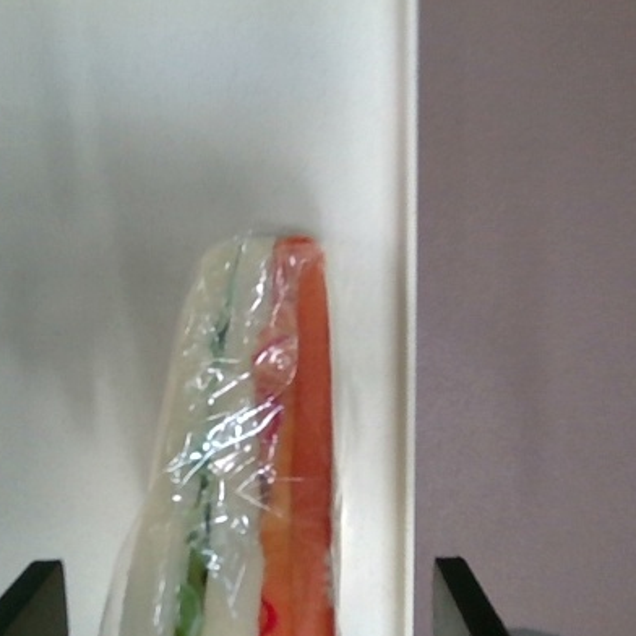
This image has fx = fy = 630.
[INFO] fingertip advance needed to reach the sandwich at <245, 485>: 0.01 m
